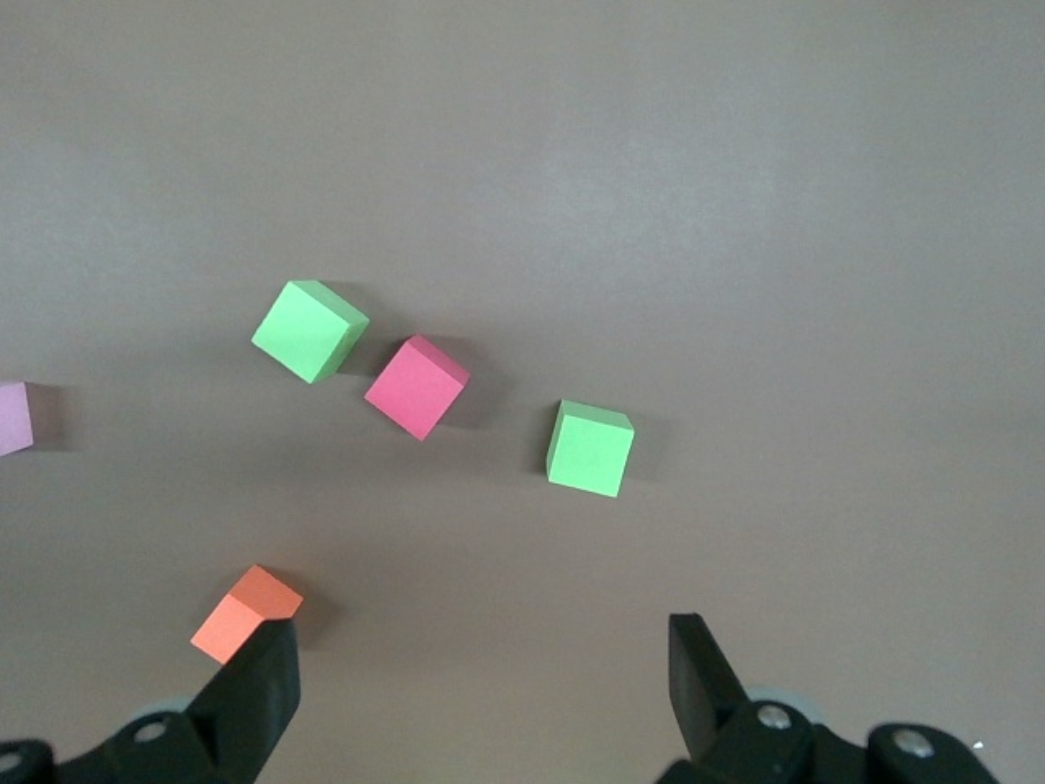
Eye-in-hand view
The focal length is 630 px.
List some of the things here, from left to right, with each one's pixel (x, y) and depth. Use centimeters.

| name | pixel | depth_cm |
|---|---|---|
| pink cube | [17, 433] | 56.6 |
| orange cube | [258, 596] | 57.1 |
| green cube | [309, 329] | 50.2 |
| pink cube | [420, 383] | 50.9 |
| green cube | [590, 446] | 52.4 |

